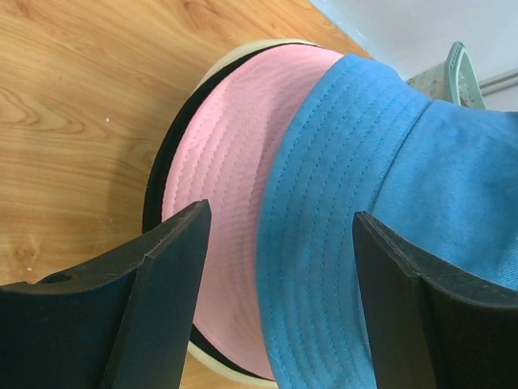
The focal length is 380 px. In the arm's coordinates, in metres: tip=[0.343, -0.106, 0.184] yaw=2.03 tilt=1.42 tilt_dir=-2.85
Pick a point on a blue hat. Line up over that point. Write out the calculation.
Blue hat: at (478, 186)
Where the gripper would land: (94, 269)
Offset right in the picture ≈ 0.060 m
Offset up in the picture ≈ 0.016 m
Picture right, in the arm's axes = (cos(yaw), sin(yaw)) = (cos(2.03), sin(2.03)) = (-0.443, 0.896)
Picture up, in the arm's axes = (-sin(yaw), cos(yaw)) = (-0.896, -0.443)
Move = offset right · picture right + offset up · picture up = 0.060 · (-0.443, 0.896) + 0.016 · (-0.896, -0.443) = (-0.041, 0.047) m
New position = tip + move = (0.343, -0.106) + (-0.041, 0.047) = (0.302, -0.059) m
Distance to move = √((-0.041)² + 0.047²) = 0.062 m
Lined up already (within 0.02 m)? 0.062 ≥ 0.02, so no
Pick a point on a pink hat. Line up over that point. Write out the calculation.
Pink hat: at (233, 136)
Where the gripper would land: (94, 269)
Offset right in the picture ≈ 0.001 m
Offset up in the picture ≈ 0.052 m
Picture right, in the arm's axes = (cos(yaw), sin(yaw)) = (cos(2.03), sin(2.03)) = (-0.443, 0.896)
Picture up, in the arm's axes = (-sin(yaw), cos(yaw)) = (-0.896, -0.443)
Move = offset right · picture right + offset up · picture up = 0.001 · (-0.443, 0.896) + 0.052 · (-0.896, -0.443) = (-0.047, -0.022) m
New position = tip + move = (0.343, -0.106) + (-0.047, -0.022) = (0.296, -0.128) m
Distance to move = √((-0.047)² + (-0.022)²) = 0.052 m
Lined up already (within 0.02 m)? 0.052 ≥ 0.02, so no
